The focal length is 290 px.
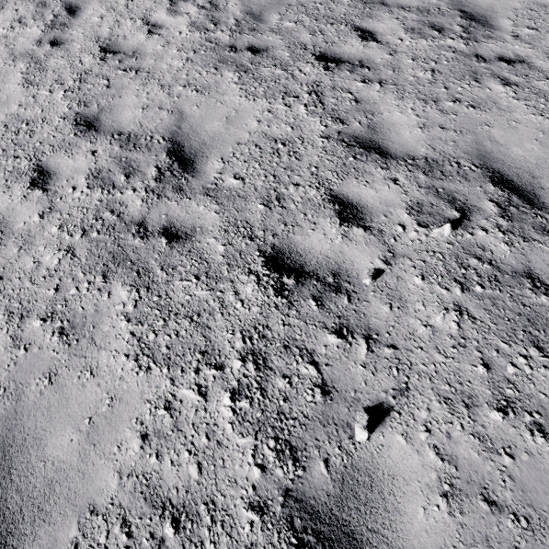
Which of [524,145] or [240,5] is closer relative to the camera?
[524,145]

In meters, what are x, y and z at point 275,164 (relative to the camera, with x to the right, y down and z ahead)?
(0.01, -1.43, 3.86)

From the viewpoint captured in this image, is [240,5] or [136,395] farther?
[240,5]

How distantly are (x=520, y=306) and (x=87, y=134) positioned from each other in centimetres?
582

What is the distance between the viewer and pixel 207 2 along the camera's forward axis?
6.26 metres

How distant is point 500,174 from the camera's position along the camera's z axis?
3.58 metres

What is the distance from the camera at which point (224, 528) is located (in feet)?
6.48

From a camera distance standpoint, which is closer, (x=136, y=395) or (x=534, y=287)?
(x=136, y=395)

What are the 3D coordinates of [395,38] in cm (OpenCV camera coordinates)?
(212, -413, 527)

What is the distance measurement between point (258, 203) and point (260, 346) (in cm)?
175

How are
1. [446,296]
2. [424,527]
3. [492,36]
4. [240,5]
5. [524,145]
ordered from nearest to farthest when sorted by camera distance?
[424,527]
[446,296]
[524,145]
[492,36]
[240,5]

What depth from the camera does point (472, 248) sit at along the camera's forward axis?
10.1ft

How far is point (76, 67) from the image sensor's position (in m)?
5.38

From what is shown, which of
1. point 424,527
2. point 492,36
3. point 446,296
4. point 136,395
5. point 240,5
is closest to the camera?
point 424,527

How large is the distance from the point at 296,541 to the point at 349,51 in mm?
6566

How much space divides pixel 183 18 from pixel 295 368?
7.22 metres

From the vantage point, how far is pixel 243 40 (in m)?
5.52

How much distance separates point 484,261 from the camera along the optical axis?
9.78 feet

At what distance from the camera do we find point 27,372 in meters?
2.61

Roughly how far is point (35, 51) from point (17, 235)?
4.83 meters

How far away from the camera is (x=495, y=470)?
208 centimetres

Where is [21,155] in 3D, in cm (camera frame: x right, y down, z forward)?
(-370, -173, 426)

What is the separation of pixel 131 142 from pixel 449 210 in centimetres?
429
